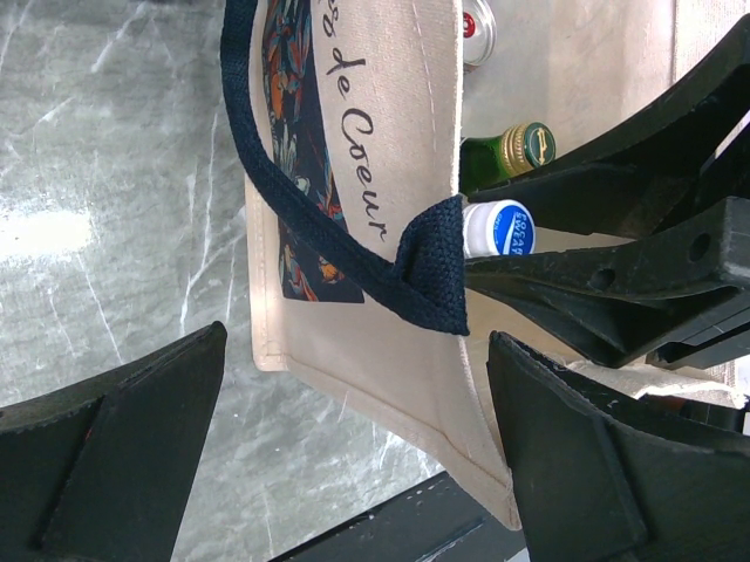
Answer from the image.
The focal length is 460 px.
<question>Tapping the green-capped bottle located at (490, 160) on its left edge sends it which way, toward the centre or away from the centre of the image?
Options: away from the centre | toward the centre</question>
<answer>away from the centre</answer>
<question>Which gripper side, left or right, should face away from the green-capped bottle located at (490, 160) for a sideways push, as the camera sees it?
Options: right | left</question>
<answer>left</answer>
